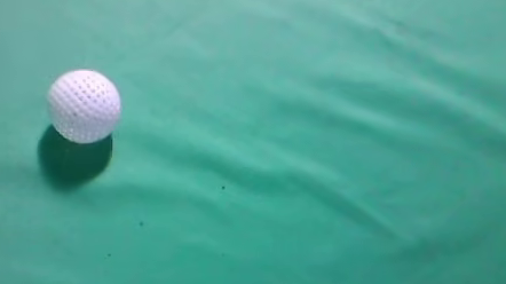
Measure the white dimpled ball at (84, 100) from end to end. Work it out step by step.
Real size ≈ 3.8 cm
Opposite edges: (84, 70), (84, 142)
Size in the image = 142 - 70 = 72 px
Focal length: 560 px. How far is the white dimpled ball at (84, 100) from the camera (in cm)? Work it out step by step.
Distance = focal length · real size / size in the image = 560 · 3.8 / 72 = 29.6 cm
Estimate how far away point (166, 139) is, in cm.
33.0
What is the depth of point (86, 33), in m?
0.35
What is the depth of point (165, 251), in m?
0.30
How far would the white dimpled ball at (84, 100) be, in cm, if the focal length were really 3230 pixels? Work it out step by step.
Distance = focal length · real size / size in the image = 3230 · 3.8 / 72 = 170.5 cm
